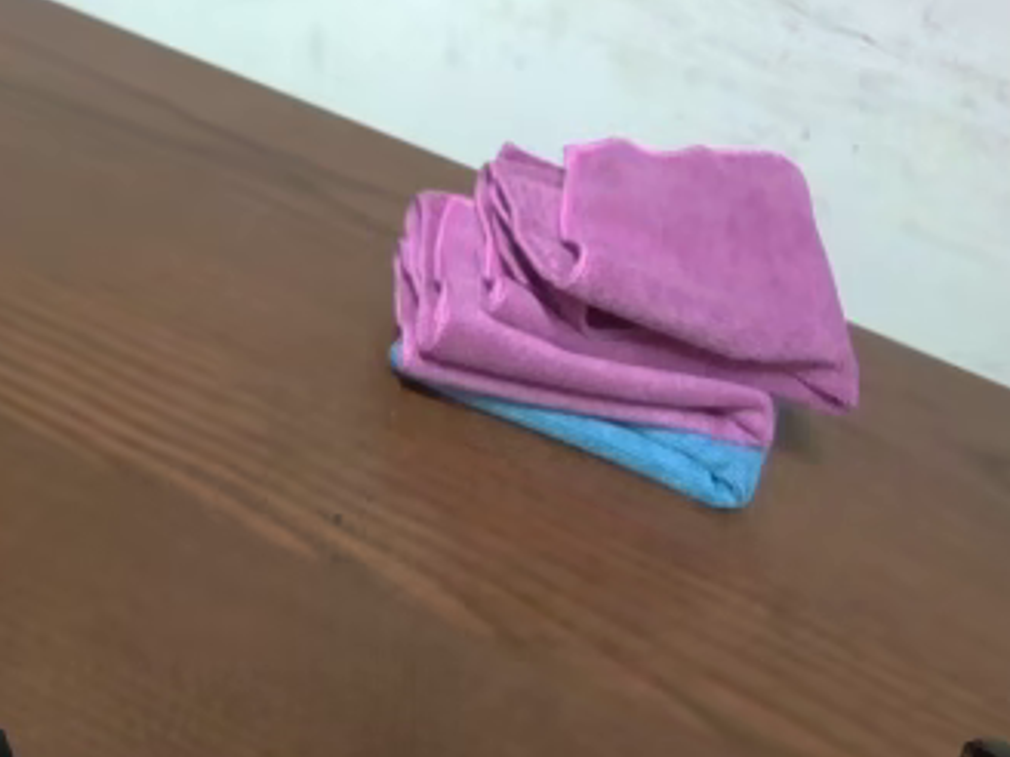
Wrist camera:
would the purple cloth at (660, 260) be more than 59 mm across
yes
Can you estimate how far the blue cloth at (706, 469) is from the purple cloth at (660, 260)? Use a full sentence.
The straight-line distance between the purple cloth at (660, 260) and the blue cloth at (706, 469) is 86 mm.
